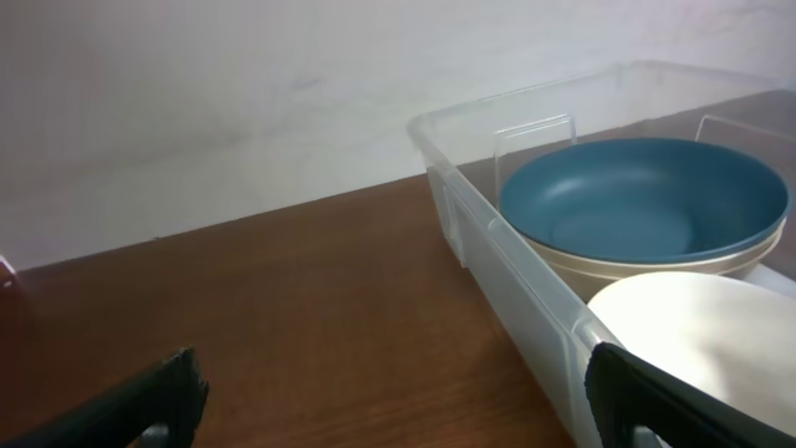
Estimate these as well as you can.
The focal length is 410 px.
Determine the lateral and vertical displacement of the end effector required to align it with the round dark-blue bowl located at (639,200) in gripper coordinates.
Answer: Right: 232 millimetres and down: 77 millimetres.
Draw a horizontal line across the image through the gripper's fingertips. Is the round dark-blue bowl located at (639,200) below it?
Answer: No.
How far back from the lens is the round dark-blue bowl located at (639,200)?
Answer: About 387 millimetres.
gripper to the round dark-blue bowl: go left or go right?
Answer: Right.
